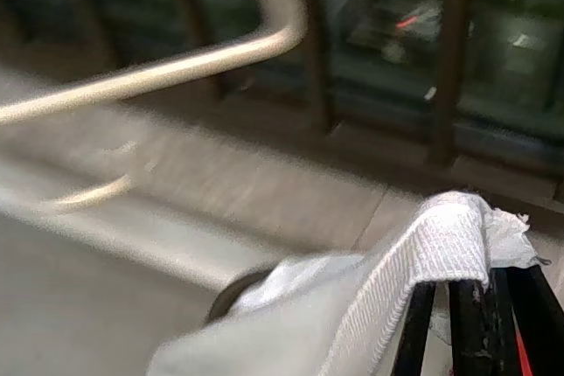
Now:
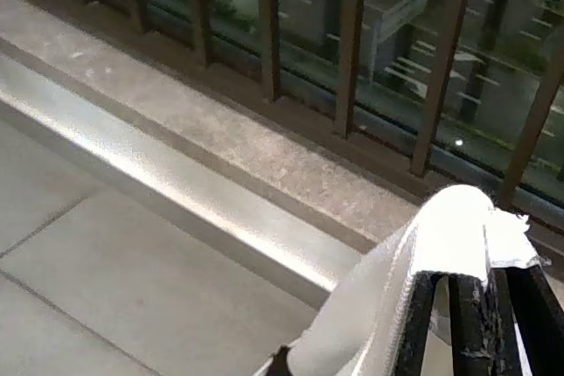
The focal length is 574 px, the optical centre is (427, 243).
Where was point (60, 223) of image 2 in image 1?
out of view
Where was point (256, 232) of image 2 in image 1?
[159, 246]
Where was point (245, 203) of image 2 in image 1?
[131, 213]
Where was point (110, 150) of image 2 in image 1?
out of view
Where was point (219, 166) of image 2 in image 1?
[73, 173]
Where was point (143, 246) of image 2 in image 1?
[34, 288]
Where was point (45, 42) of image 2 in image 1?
out of view
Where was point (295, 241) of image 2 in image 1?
[204, 249]
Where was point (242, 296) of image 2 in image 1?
[162, 327]
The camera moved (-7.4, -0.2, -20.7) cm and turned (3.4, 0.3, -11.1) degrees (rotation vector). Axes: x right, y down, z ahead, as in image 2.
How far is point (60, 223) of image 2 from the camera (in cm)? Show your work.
Same point in image 1: out of view, so can't triangulate
Depth ~ 104.7 cm
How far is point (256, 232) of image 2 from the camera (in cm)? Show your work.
Same point in image 1: (159, 246)
Lens distortion: small
Without the rotation = (159, 246) rotated by (-3.4, -0.3, 11.1) degrees = (157, 228)
Shift in x = 157 - 256 = -99 px
Pixels from centre = 157 - 427 = -270 px
Depth = (focal length * move right - pixels from centre * move ahead) / shift = (574 * (-7.4) - (-270) * (-20.7)) / (-99) = (-4247.6 - 5589) / (-99) = -9836.6 / (-99) = 99.4 cm
